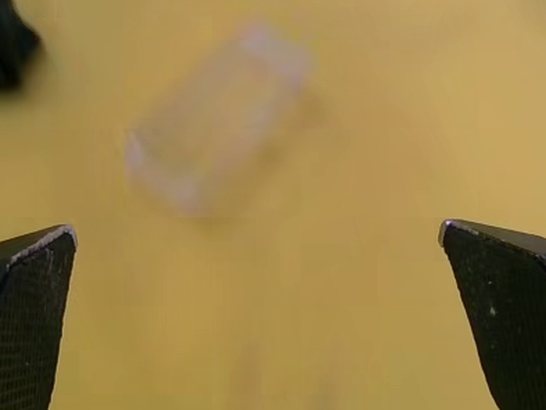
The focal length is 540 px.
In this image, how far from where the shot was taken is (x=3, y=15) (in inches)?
7.99

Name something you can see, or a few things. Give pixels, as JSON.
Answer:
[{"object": "cover", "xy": [221, 115]}]

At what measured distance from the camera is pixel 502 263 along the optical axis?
0.087 m

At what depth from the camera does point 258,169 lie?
0.221 meters

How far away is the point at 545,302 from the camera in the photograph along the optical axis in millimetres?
76

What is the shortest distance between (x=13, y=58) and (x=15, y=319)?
172 mm

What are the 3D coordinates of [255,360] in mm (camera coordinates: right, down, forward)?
(-6, 51, 180)

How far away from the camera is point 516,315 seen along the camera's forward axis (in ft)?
0.276

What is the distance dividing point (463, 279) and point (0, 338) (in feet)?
0.254

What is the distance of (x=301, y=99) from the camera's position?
24.5 centimetres

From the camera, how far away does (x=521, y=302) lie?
0.082 m

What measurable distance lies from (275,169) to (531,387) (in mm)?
152

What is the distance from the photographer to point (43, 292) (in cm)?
8.3

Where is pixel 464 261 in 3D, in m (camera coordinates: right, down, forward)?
(0.034, 0.010, 0.100)
